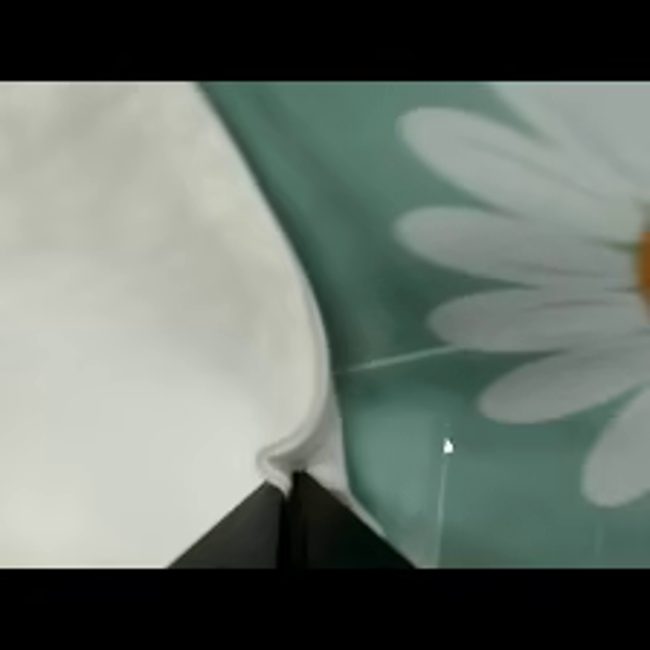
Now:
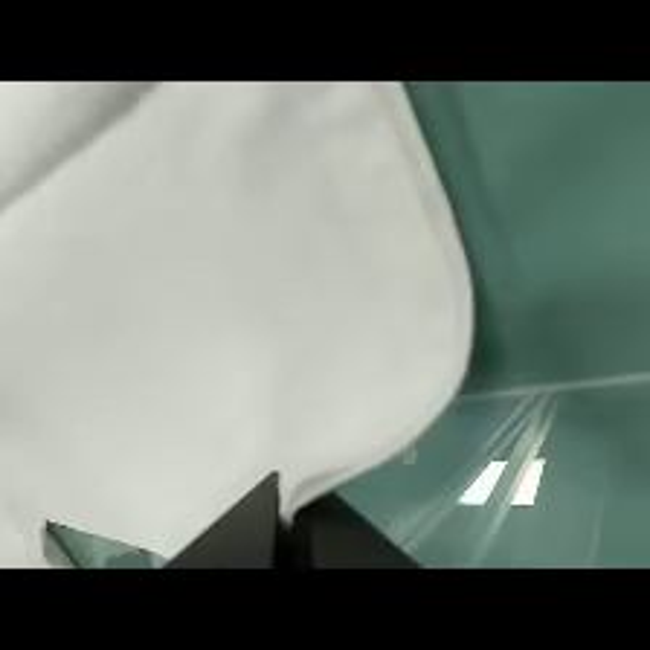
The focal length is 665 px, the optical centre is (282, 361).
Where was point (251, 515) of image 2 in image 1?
on the gripper
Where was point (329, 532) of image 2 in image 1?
on the gripper
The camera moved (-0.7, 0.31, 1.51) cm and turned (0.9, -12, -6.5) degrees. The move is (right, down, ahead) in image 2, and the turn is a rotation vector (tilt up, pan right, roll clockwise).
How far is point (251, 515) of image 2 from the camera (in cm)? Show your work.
Match in image 1: it moves with the camera, so can't triangulate
Depth by eye ≈ 15.8 cm
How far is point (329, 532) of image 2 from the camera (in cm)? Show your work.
Match in image 1: it moves with the camera, so can't triangulate
Depth by eye ≈ 14.9 cm
